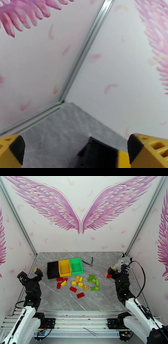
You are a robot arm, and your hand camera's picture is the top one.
The lateral offset of the black bin at (97, 153) from the gripper fingertips is 7.2 centimeters to the right.
The vertical component of the black bin at (97, 153)'s offset from the gripper axis, in the wrist image, is 30.9 centimeters down.
